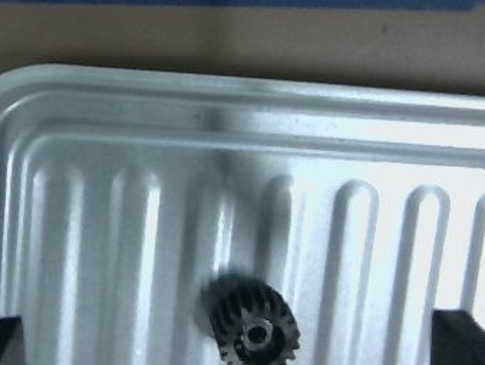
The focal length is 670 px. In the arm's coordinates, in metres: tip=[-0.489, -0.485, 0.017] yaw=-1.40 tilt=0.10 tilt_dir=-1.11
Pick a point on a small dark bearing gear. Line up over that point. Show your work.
Small dark bearing gear: at (257, 332)
Where the gripper would land: (213, 304)
Offset right in the image ~ 0.011 m
Offset up in the image ~ -0.007 m
Image right, in the arm's axes = (cos(yaw), sin(yaw)) = (cos(-1.40), sin(-1.40)) = (0.170, -0.985)
Image up, in the arm's axes = (-sin(yaw), cos(yaw)) = (0.985, 0.170)
Move = offset right * image right + offset up * image up = 0.011 * (0.170, -0.985) + (-0.007) * (0.985, 0.170) = (-0.005, -0.012) m
New position = tip + move = (-0.489, -0.485) + (-0.005, -0.012) = (-0.494, -0.497) m
Length of the move = sqrt((-0.005)**2 + (-0.012)**2) = 0.013 m
Lined up already (within 0.02 m)? 0.013 < 0.02, so yes
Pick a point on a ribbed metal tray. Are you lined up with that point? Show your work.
Ribbed metal tray: at (429, 160)
Where the gripper would land: (213, 304)
Offset right in the image ~ 0.059 m
Offset up in the image ~ 0.036 m
Image right, in the arm's axes = (cos(yaw), sin(yaw)) = (cos(-1.40), sin(-1.40)) = (0.170, -0.985)
Image up, in the arm's axes = (-sin(yaw), cos(yaw)) = (0.985, 0.170)
Move = offset right * image right + offset up * image up = 0.059 * (0.170, -0.985) + 0.036 * (0.985, 0.170) = (0.045, -0.052) m
New position = tip + move = (-0.489, -0.485) + (0.045, -0.052) = (-0.444, -0.537) m
Length of the move = sqrt(0.045**2 + (-0.052)**2) = 0.069 m
Lined up (within 0.02 m)? 0.069 >= 0.02, so no
